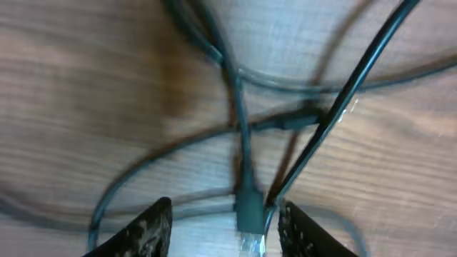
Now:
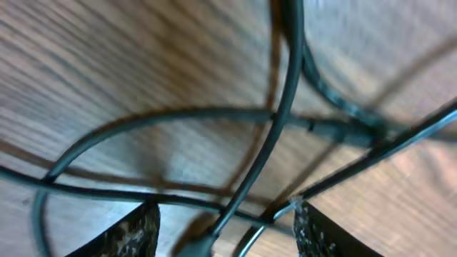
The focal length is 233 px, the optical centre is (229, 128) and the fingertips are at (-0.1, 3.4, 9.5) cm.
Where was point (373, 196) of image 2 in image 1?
[356, 166]
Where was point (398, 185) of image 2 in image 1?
[373, 150]
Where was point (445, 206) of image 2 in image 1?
[438, 151]
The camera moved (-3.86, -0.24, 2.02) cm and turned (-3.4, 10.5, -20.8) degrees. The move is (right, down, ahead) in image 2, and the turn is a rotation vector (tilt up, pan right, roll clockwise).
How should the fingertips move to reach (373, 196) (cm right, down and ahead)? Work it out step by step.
In image 1: (356, 166)
Lens distortion: small
Corrected for the turn = (356, 166) rotated by (3.4, -10.5, 20.8) degrees = (288, 182)
Shift in x = 288 - 373 = -85 px
Pixels from centre = 288 - 229 = 59 px
Depth = (focal length × move right - pixels from centre × move ahead) / shift = (233 × (-3.86) - 59 × 2.02) / (-85) = (-899.38 - 119.18) / (-85) = -1018.56 / (-85) = 12.0 cm
Right of the camera = (x - centre x) × depth / focal length = (373 - 229) × 12.0 / 233 = 7.4 cm
Down from the camera = (y - centre y) × depth / focal length = (196 - 128) × 12.0 / 233 = 3.5 cm
From the fingertips = (right, down, depth) - fingertips = (7.4, 3.5, 12.0) - (-0.1, 3.4, 9.5) = (7.5, 0.1, 2.5) cm
Between the fingers? no
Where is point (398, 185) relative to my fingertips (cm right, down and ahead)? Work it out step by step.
In image 1: (373, 150)
Lens distortion: small
Corrected for the turn = (373, 150) rotated by (3.4, -10.5, 20.8) degrees = (307, 173)
Shift in x = 307 - 398 = -91 px
Pixels from centre = 307 - 229 = 78 px
Depth = (focal length × move right - pixels from centre × move ahead) / shift = (233 × (-3.86) - 78 × 2.02) / (-91) = (-899.38 - 157.56) / (-91) = -1056.94 / (-91) = 11.6 cm
Right of the camera = (x - centre x) × depth / focal length = (398 - 229) × 11.6 / 233 = 8.4 cm
Down from the camera = (y - centre y) × depth / focal length = (185 - 128) × 11.6 / 233 = 2.8 cm
From the fingertips = (right, down, depth) - fingertips = (8.4, 2.8, 11.6) - (-0.1, 3.4, 9.5) = (8.5, -0.6, 2.1) cm
Between the fingers? no
